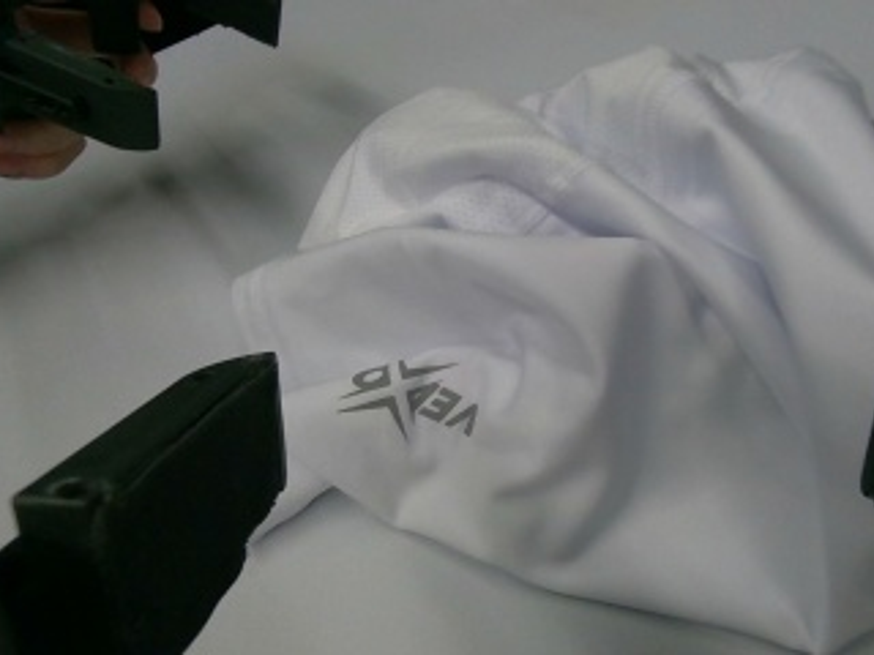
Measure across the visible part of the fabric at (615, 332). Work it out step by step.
Physical size ≈ 14.8 cm
Opposite edges: (556, 591), (678, 59)
Size in pixels = √((678 − 556)² + (591 − 59)²) = 546 px
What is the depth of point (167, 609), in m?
0.06
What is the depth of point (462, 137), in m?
0.18
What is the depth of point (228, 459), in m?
0.07
